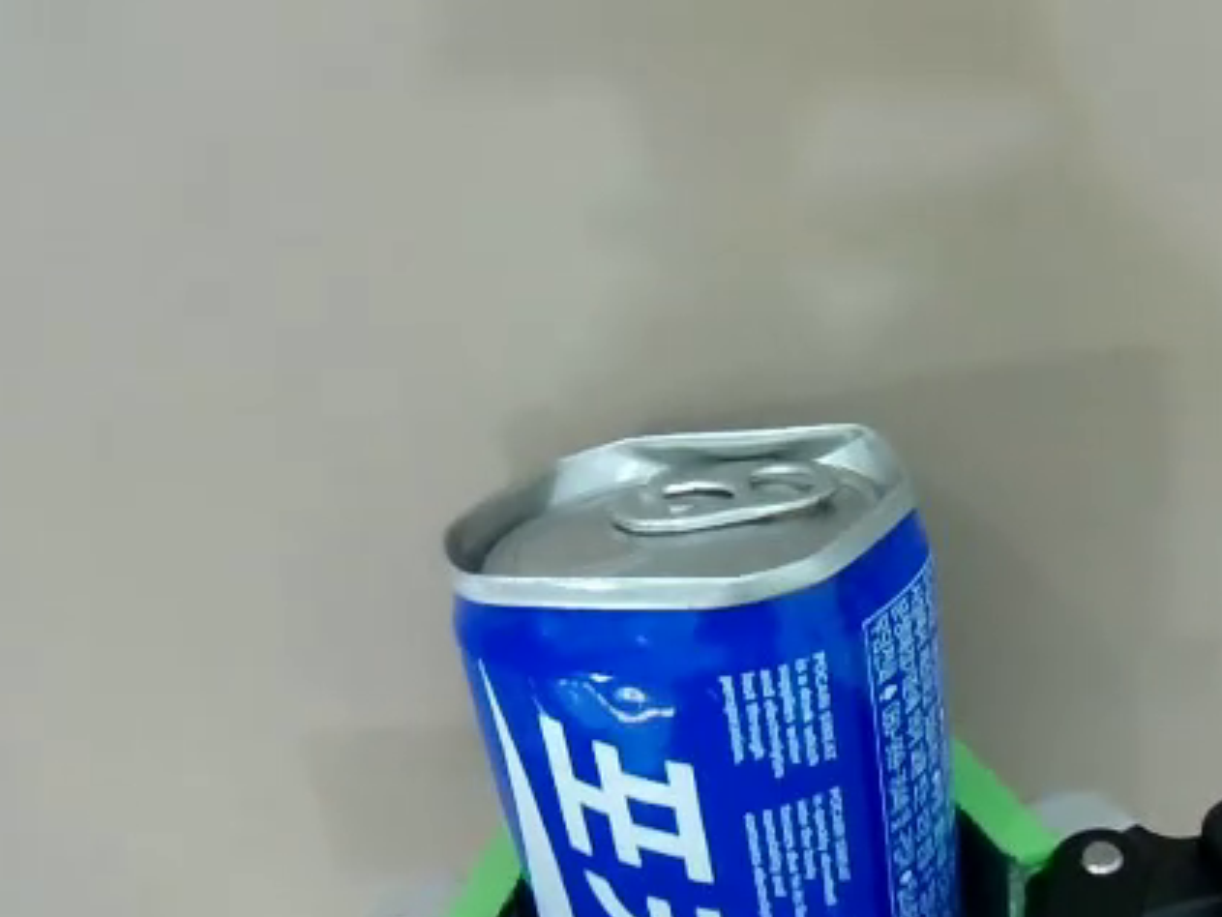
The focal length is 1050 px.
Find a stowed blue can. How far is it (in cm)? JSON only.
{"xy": [698, 616], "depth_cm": 8.9}
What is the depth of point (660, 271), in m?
0.133
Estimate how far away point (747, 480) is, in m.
0.114
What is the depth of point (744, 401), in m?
0.136
